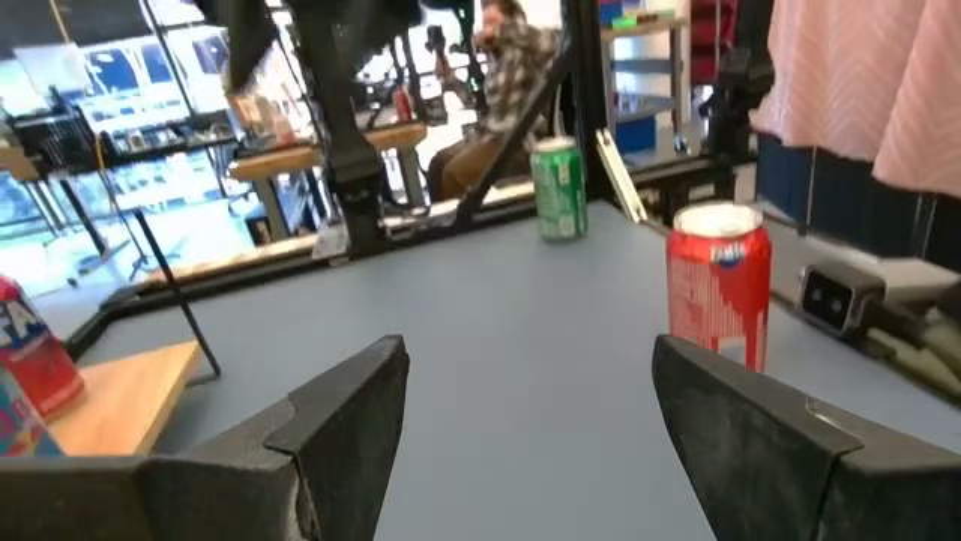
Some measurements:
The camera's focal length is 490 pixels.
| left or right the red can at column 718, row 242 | right |
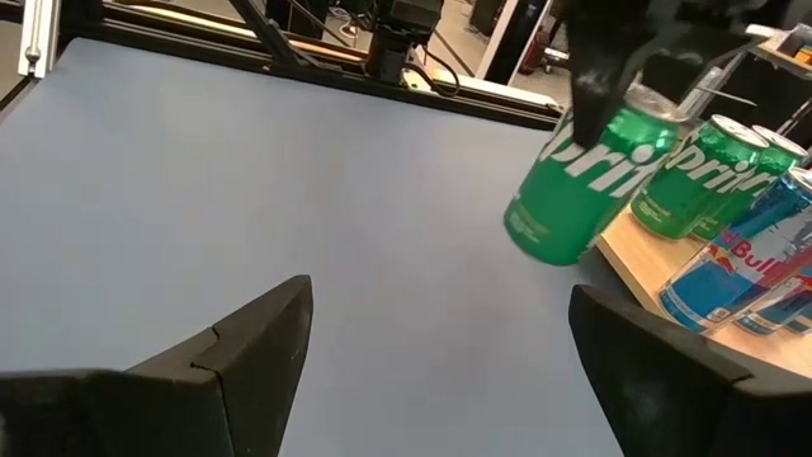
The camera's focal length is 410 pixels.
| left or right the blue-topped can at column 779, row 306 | right |
